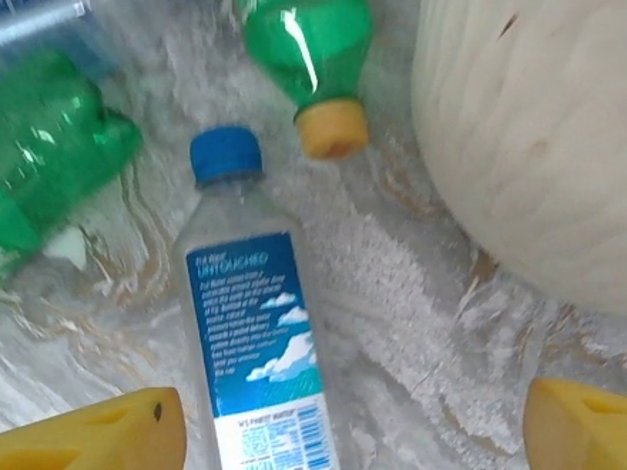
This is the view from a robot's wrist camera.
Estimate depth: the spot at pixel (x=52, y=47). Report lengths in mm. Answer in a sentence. In this image, the depth of the spot at pixel (x=52, y=47) is roughly 245 mm.
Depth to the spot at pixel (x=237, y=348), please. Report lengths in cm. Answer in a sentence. The estimated depth of the spot at pixel (x=237, y=348) from the camera is 20.6 cm.
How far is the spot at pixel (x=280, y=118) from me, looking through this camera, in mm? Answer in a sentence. The depth of the spot at pixel (x=280, y=118) is 282 mm.
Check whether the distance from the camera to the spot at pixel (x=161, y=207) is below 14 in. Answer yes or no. yes
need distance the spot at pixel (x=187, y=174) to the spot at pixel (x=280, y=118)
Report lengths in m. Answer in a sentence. The straight-line distance between the spot at pixel (x=187, y=174) and the spot at pixel (x=280, y=118) is 0.054 m.
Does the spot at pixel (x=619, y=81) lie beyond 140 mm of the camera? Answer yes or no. no
